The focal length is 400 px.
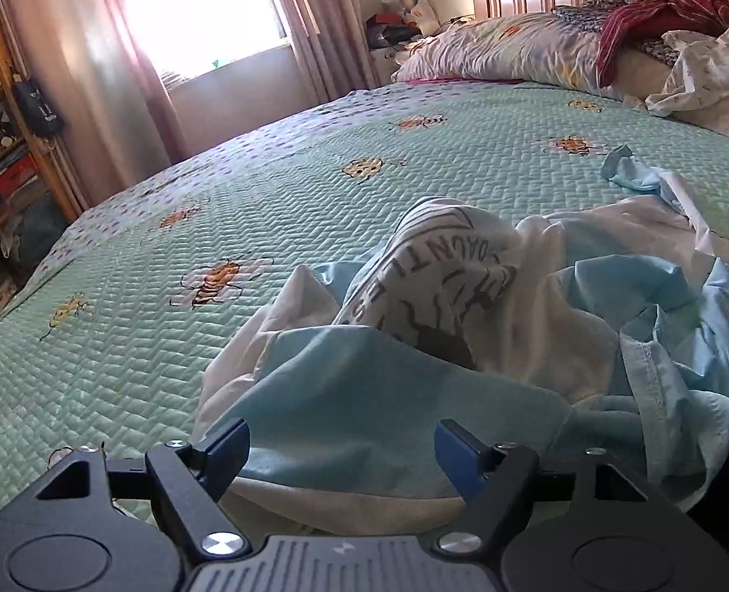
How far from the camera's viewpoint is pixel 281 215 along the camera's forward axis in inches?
23.38

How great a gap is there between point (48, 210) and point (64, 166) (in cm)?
26.5

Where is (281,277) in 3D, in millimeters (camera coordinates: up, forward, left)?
(21, 431, 89)

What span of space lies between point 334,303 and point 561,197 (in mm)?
314

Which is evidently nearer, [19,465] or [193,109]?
[19,465]

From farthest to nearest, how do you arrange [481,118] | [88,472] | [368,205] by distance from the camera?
[481,118], [368,205], [88,472]

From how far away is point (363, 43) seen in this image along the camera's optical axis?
218.8 cm

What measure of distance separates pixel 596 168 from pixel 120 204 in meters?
1.389

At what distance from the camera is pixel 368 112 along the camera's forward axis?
46.91 inches

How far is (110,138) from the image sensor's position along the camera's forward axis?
1.824 meters

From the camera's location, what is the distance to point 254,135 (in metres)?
1.465

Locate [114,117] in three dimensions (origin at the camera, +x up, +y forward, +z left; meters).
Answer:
(1.065, 1.833, 1.403)

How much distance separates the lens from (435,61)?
1455mm

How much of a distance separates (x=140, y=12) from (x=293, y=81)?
3.772ft

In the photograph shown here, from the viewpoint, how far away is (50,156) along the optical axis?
5.335 feet

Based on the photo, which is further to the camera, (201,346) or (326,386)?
(201,346)

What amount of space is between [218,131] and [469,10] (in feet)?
5.476

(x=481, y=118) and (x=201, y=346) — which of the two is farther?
(x=481, y=118)

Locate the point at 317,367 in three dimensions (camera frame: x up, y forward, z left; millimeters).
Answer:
(-31, 174, 20)

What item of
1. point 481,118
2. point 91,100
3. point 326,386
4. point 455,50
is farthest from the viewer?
point 91,100

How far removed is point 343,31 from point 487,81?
138.3 centimetres

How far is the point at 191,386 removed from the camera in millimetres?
318

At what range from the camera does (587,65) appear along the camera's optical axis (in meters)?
0.815
